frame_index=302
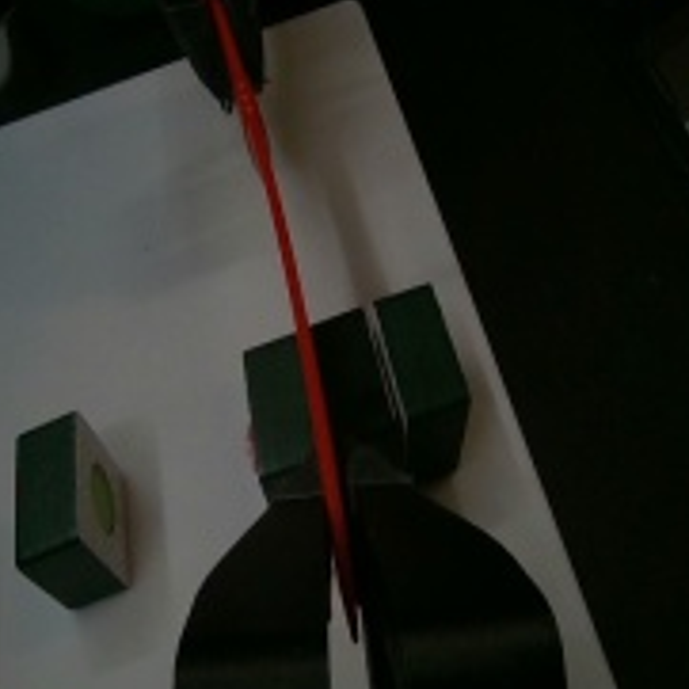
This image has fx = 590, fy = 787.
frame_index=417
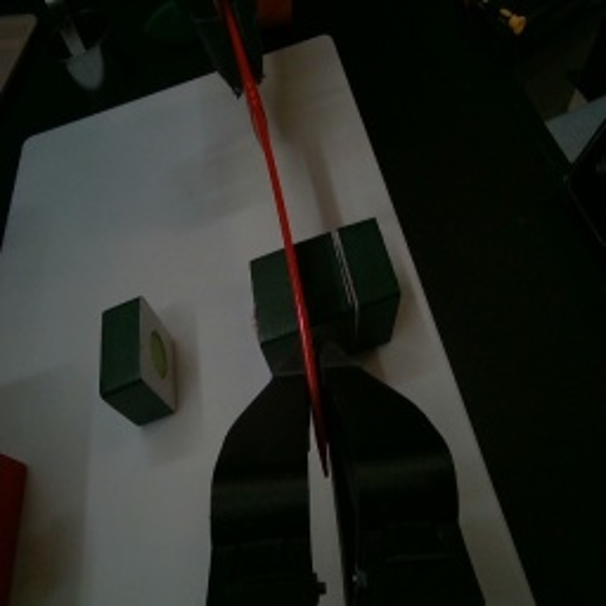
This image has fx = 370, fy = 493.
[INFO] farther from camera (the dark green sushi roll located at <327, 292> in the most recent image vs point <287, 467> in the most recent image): dark green sushi roll located at <327, 292> in the most recent image
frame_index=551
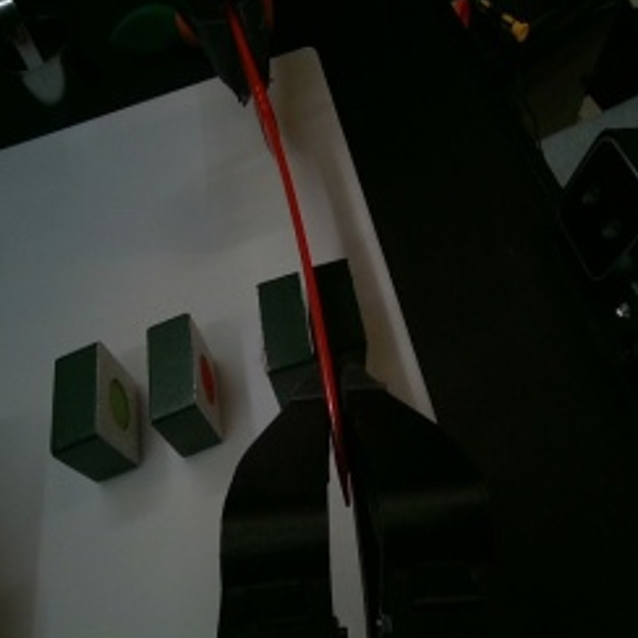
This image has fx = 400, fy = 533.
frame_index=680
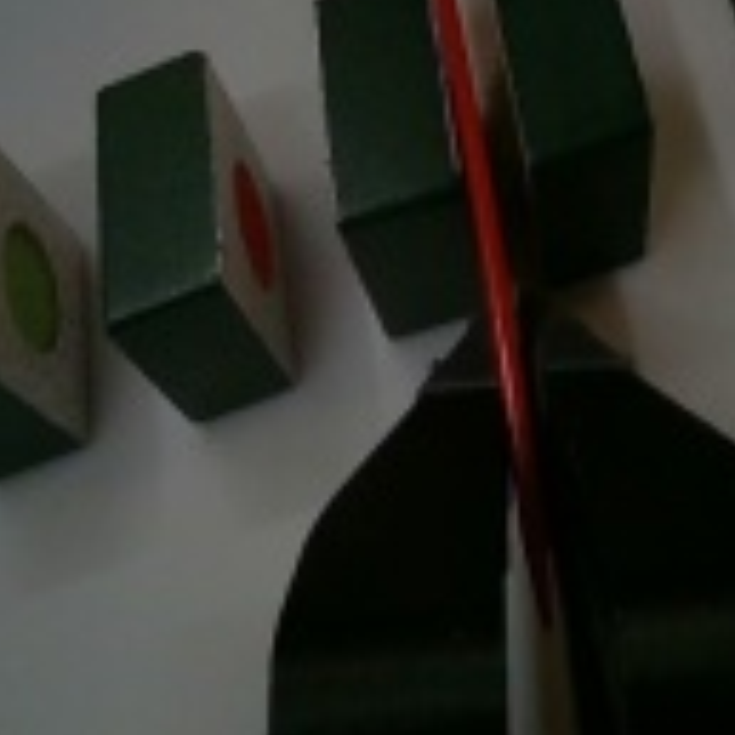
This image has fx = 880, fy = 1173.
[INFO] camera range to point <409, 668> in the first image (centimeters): 7.3
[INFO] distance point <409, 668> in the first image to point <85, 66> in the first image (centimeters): 33.4
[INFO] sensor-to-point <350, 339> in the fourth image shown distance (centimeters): 15.7
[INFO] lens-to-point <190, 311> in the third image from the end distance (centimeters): 20.2
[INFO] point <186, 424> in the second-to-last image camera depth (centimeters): 16.3
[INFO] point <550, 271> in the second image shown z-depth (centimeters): 17.4
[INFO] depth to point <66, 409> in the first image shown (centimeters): 21.9
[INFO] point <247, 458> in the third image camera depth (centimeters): 8.5
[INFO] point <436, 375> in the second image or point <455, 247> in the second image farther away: point <455, 247> in the second image
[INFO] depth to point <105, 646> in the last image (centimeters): 15.5
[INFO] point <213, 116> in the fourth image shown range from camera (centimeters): 14.1
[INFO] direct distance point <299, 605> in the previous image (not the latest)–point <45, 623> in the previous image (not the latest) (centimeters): 14.9
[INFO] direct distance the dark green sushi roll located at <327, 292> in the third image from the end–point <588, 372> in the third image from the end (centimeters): 11.4
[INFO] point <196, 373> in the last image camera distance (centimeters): 14.7
